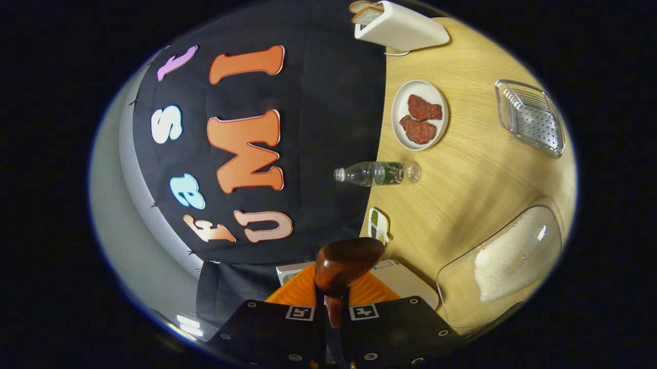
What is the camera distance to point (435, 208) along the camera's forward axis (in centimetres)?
32.5

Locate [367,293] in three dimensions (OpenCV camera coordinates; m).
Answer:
(0.023, 0.073, 0.079)

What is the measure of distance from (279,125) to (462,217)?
0.641 m

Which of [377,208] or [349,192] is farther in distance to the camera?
[349,192]

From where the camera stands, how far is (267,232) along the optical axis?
0.846 meters

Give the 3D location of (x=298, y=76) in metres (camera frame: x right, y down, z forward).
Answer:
(-0.111, -0.460, 0.455)

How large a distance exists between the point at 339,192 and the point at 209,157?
0.627 meters

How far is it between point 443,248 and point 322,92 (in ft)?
2.164

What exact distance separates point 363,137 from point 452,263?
0.583m

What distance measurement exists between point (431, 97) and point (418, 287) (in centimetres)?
48.7

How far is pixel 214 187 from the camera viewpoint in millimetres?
643

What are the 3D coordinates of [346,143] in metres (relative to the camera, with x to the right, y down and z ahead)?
(0.068, -0.204, 0.637)

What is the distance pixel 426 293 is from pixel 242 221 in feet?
2.822

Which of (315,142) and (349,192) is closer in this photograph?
(315,142)

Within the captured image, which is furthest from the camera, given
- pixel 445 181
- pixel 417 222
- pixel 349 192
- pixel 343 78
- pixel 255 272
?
pixel 255 272

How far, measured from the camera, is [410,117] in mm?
354

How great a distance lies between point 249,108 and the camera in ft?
1.621

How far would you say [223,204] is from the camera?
0.700m

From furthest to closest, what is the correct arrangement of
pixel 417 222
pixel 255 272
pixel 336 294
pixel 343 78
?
1. pixel 255 272
2. pixel 343 78
3. pixel 417 222
4. pixel 336 294

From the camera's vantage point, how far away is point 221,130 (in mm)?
514

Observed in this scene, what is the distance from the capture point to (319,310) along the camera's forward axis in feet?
0.208

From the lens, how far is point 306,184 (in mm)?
719

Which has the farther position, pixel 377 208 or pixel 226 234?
pixel 226 234
